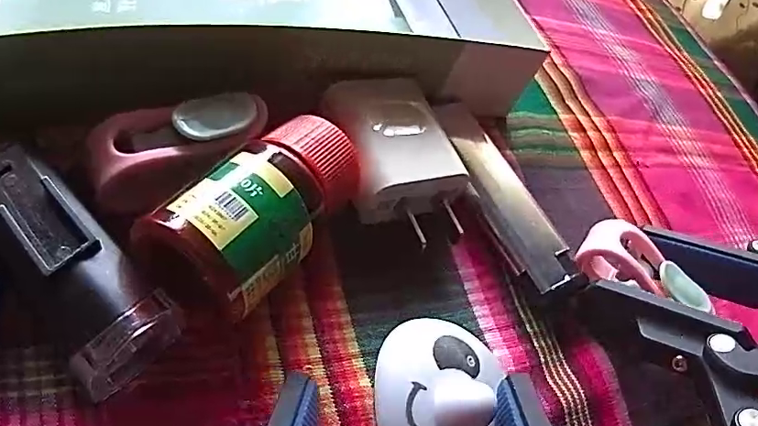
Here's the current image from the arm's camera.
Input: If the hand sits mid-frame, which side of it, left or right, has more room to spare because of the red-capped bottle at [224, 240]?
Output: right
Input: Would a hand coming straight in from the right edge of the frame pass the red-capped bottle at [224, 240]'s horizontal position before reaching the white panda-faced egg toy at [438, 376]'s?
Output: no
